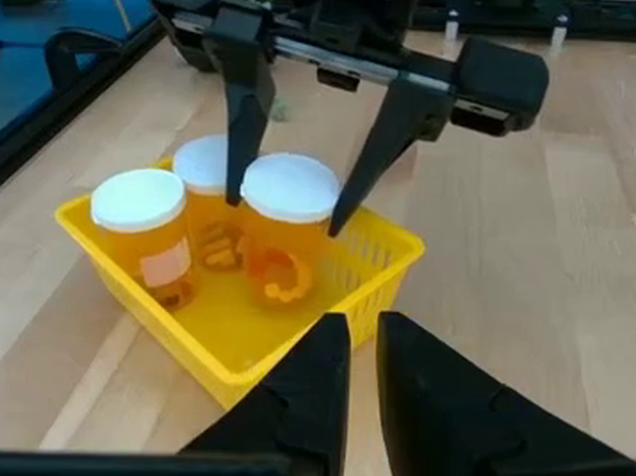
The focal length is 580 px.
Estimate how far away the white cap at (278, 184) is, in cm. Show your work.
Real size ≈ 4.5 cm
Edges: (244, 176), (335, 199)
Apparent size = √((335 - 244)² + (199 - 176)²) = 94 px
Distance = focal length · real size / apparent size = 580 · 4.5 / 94 = 27.8 cm
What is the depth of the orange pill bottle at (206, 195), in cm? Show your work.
Real size ≈ 7.4 cm
Edges: (197, 140), (220, 270)
Apparent size = √((220 - 197)² + (270 - 140)²) = 132 px
Distance = focal length · real size / apparent size = 580 · 7.4 / 132 = 32.5 cm
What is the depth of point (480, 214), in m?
0.370
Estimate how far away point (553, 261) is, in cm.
33.3
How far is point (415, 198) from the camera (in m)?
0.384
